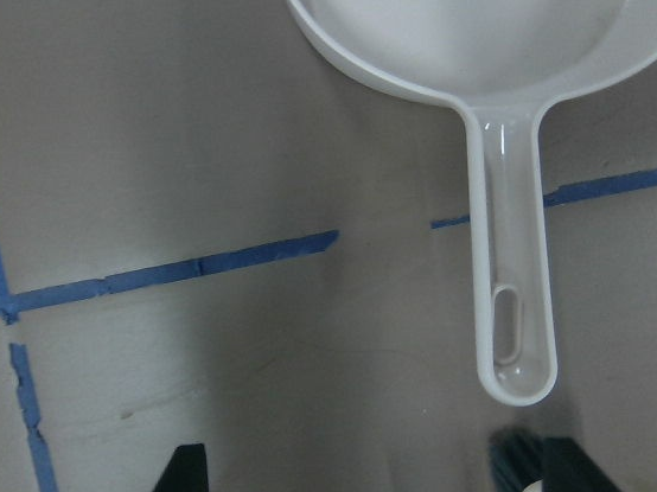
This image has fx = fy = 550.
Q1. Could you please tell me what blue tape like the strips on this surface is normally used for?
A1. Tape like this is normally used for marking lines or masking off areas.

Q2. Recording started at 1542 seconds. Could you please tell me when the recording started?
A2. The recording started at 1542 seconds.

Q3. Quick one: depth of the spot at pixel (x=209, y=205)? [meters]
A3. 0.303 metres

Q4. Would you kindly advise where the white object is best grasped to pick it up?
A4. It is best grasped firmly by its long, narrow handle.

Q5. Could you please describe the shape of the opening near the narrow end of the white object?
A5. The opening is an elongated oval.

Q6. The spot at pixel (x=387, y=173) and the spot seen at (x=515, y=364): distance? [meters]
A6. 0.128 metres

